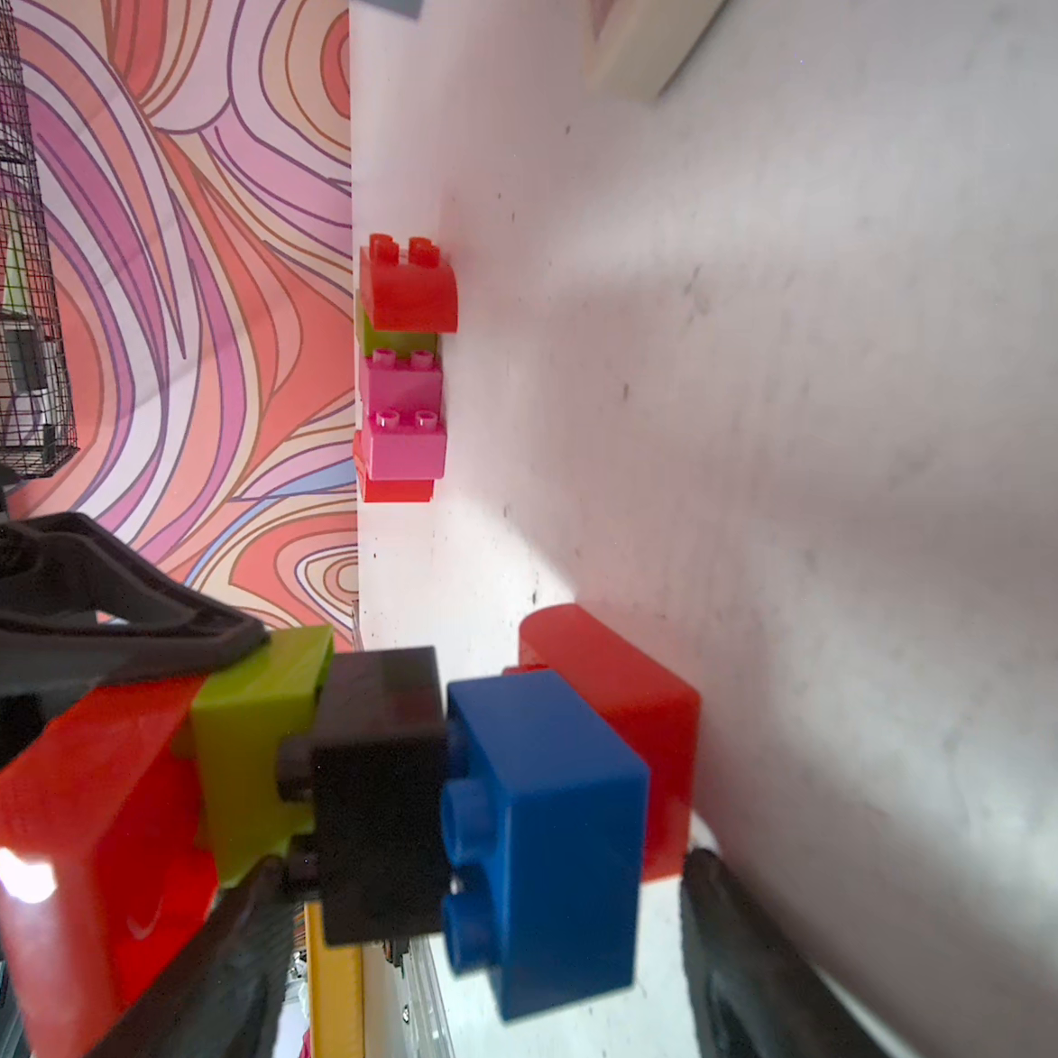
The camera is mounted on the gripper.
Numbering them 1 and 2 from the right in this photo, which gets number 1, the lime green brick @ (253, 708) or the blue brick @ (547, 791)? the blue brick
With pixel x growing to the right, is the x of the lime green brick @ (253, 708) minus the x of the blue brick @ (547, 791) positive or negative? negative
